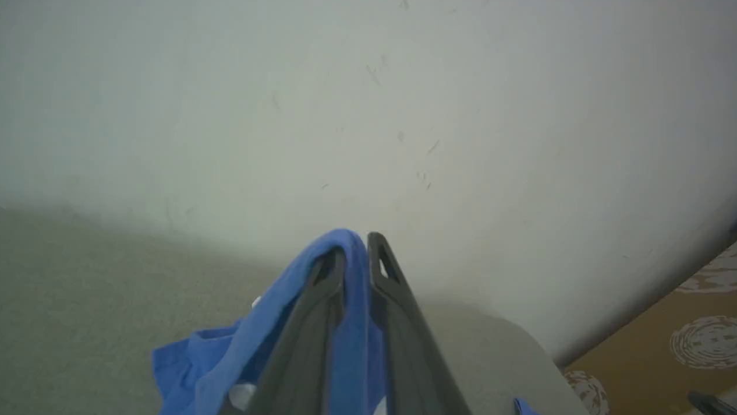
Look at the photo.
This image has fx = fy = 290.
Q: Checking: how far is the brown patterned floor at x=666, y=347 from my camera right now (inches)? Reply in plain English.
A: In camera coordinates, the brown patterned floor at x=666, y=347 has a depth of 30.1 inches.
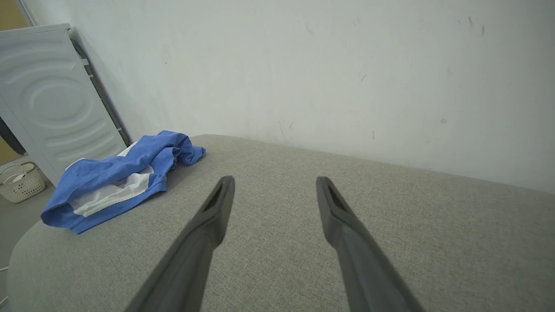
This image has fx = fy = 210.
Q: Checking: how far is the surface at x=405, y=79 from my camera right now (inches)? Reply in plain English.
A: In camera coordinates, the surface at x=405, y=79 has a depth of 15.5 inches.
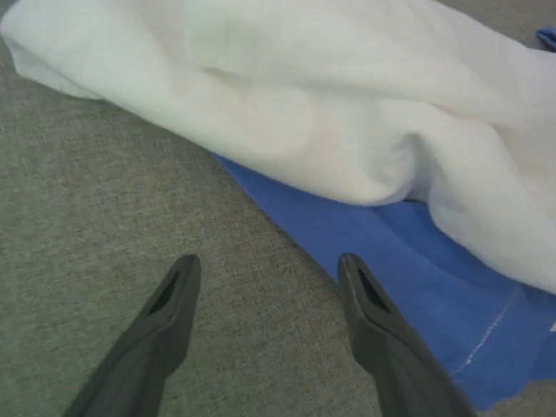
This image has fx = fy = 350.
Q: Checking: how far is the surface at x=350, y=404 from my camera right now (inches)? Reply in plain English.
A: In camera coordinates, the surface at x=350, y=404 has a depth of 4.4 inches.
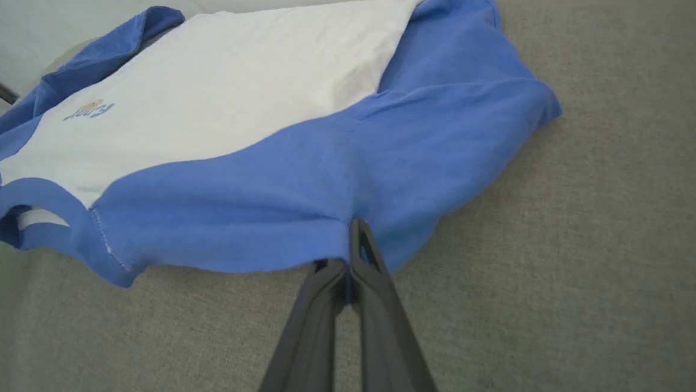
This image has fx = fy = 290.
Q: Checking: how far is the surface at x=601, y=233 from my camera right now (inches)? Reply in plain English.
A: In camera coordinates, the surface at x=601, y=233 has a depth of 5.9 inches.
